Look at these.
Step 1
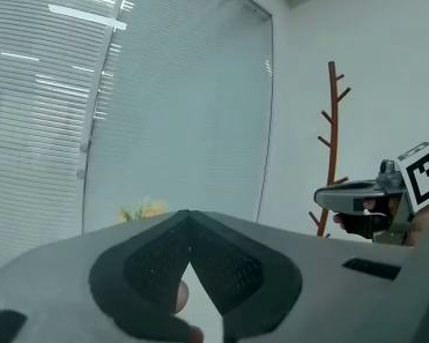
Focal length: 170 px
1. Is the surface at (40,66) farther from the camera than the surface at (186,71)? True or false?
false
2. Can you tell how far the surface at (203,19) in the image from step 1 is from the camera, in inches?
29.2
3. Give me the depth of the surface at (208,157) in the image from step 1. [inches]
37.0
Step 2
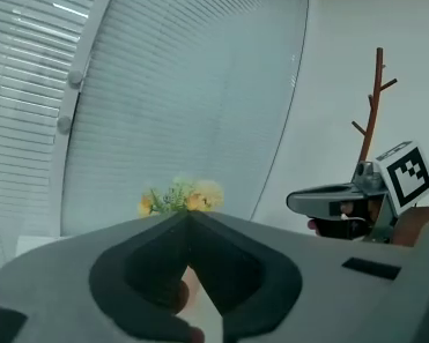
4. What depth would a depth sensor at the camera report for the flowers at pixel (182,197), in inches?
13.0
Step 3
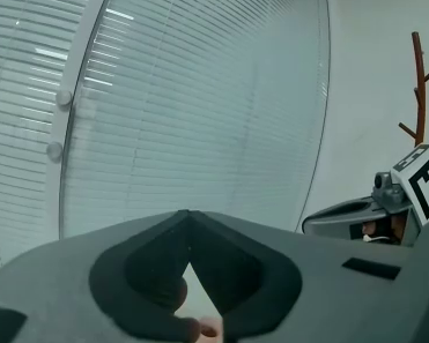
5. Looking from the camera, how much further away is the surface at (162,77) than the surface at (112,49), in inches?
3.4
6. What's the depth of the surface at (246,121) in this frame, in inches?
21.5
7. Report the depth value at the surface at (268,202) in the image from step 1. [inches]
50.8
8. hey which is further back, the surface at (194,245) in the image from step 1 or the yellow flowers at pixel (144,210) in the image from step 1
yellow flowers at pixel (144,210) in the image from step 1
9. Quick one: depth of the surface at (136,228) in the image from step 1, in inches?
3.4
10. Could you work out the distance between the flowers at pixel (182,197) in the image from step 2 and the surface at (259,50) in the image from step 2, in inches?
28.2
